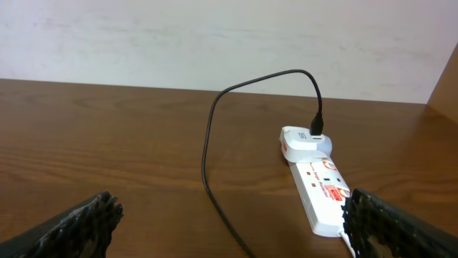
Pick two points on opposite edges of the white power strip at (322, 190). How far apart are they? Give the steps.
True size ≈ 15.7 cm
Endpoints: (299, 127), (340, 236)
Size in pixels = √((340 - 299)² + (236 - 127)²) = 116 px
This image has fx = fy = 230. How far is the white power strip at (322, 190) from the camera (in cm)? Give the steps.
Distance = focal length · true size / size in pixels = 230 · 15.7 / 116 = 31.1 cm
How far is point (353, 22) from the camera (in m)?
0.514
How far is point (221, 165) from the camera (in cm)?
36.3
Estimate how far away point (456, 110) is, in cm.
53.3
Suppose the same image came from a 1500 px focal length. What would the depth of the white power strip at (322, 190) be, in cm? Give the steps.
Distance = focal length · true size / size in pixels = 1500 · 15.7 / 116 = 203.0 cm
